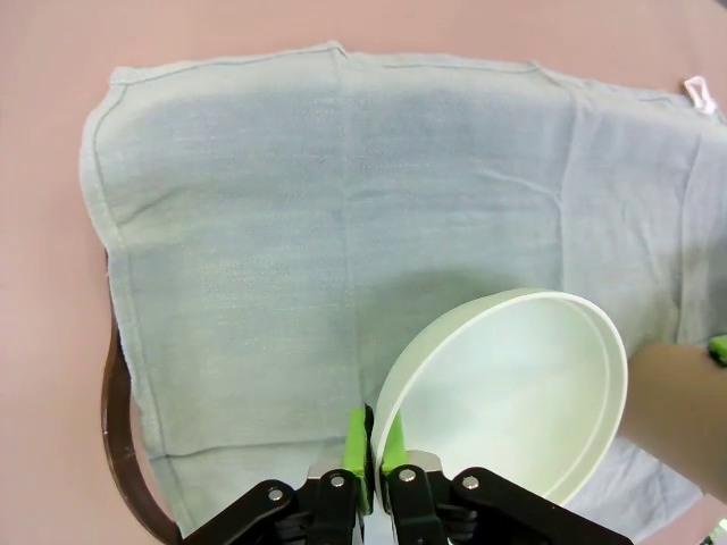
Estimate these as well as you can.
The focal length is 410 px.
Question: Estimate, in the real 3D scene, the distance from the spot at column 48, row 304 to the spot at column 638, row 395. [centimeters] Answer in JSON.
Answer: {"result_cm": 32.8}

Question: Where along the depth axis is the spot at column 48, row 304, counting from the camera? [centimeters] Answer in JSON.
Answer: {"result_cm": 14.8}

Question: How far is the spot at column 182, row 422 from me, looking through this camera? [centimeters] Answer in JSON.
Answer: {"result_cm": 16.7}

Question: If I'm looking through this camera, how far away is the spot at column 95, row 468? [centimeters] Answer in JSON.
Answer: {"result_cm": 16.1}

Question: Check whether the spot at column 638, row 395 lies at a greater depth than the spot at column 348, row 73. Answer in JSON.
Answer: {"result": true}

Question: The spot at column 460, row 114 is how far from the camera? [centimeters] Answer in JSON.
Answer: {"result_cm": 17.1}

